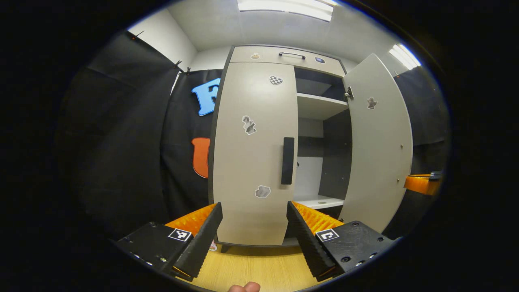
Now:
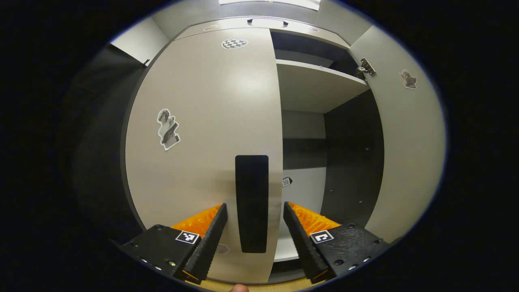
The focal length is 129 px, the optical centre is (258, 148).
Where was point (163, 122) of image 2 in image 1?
[246, 122]
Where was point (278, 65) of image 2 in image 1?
[298, 97]
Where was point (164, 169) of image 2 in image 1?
[246, 144]
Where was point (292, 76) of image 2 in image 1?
[305, 101]
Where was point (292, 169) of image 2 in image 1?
[302, 156]
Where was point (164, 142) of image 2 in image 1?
[247, 131]
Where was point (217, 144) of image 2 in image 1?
[273, 134]
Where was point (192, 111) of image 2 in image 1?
[262, 119]
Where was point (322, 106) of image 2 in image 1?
[322, 116]
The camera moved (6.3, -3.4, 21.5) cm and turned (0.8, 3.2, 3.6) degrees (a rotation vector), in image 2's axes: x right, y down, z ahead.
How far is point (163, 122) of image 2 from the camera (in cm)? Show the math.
In image 1: (246, 122)
Lens distortion: too large to triangulate
Estimated depth: about 12.9 cm
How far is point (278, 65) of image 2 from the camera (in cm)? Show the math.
In image 1: (298, 97)
Lens distortion: too large to triangulate
Estimated depth: about 17.2 cm
